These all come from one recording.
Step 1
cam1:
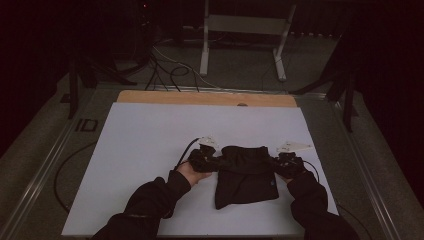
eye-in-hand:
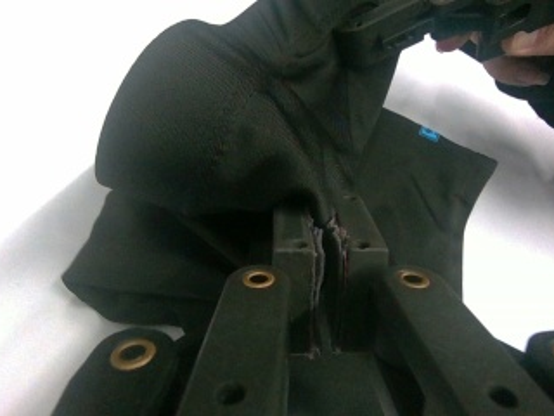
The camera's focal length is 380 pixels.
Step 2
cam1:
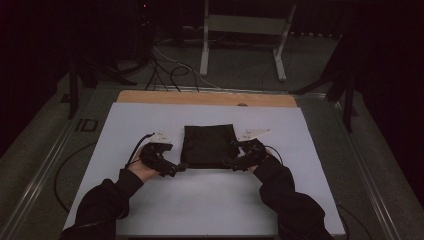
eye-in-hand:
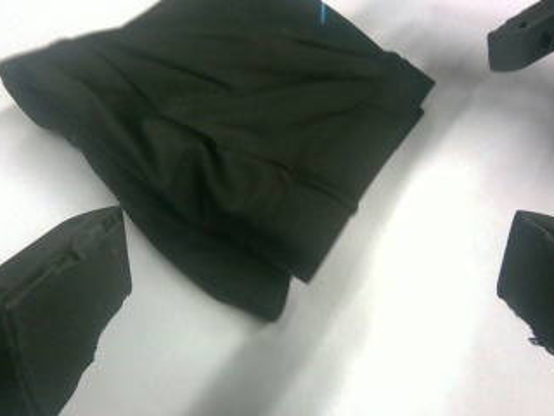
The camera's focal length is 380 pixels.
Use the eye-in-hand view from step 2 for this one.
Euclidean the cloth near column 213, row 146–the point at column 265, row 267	6 cm
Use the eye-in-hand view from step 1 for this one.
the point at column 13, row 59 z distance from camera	18 cm
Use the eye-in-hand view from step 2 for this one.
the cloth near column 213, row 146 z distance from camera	16 cm
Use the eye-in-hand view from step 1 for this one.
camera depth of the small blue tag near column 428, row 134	24 cm
